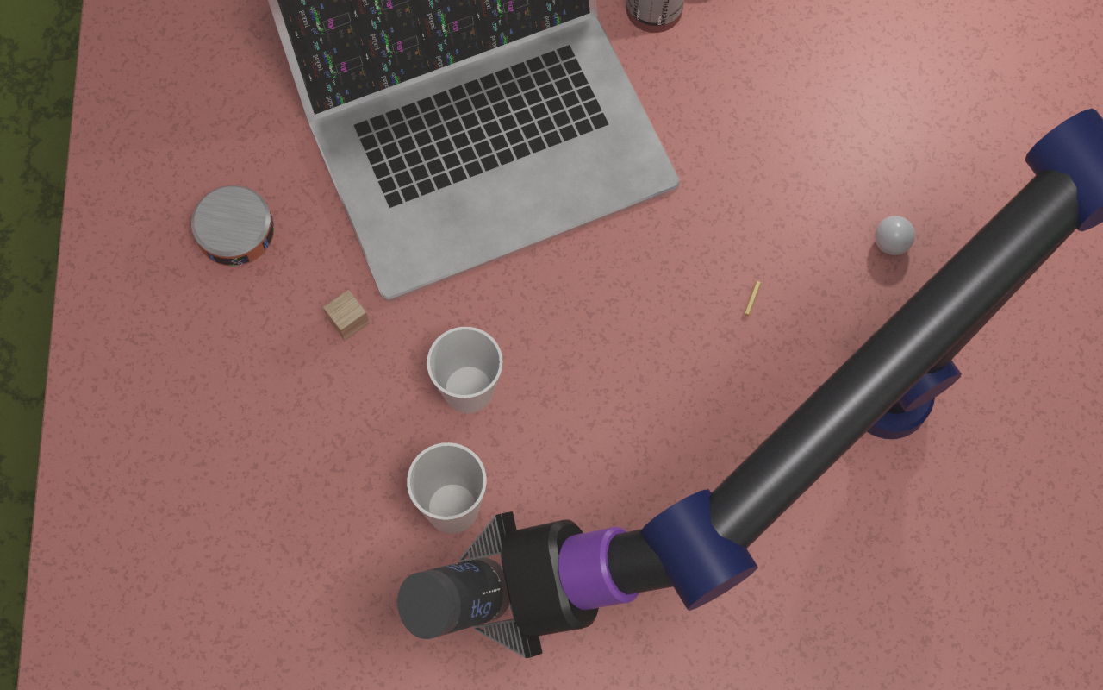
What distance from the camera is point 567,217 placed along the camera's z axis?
5.557 ft

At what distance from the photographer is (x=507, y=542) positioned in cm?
128.7

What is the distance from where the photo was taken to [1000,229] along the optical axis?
1.191 meters

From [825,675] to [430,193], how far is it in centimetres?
66.0

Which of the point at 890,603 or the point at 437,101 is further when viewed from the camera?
the point at 437,101

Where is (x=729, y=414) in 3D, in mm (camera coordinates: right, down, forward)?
(187, 73, 1629)

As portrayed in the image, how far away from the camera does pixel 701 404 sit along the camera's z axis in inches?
64.27

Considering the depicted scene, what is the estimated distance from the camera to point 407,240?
1684 mm

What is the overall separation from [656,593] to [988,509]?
35.6cm

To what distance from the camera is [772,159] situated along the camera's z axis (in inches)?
68.23

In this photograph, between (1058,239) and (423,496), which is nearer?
(1058,239)

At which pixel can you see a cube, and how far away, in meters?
(346, 315), 1.630 meters

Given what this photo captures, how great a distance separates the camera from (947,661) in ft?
5.055

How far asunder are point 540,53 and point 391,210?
0.840 feet

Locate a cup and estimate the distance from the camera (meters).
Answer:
[465,367], 1.641 meters

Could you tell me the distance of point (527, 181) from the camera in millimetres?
1709

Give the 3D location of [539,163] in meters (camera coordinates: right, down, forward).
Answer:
(-0.014, -0.201, 1.717)

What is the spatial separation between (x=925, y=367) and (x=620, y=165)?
60.4 centimetres
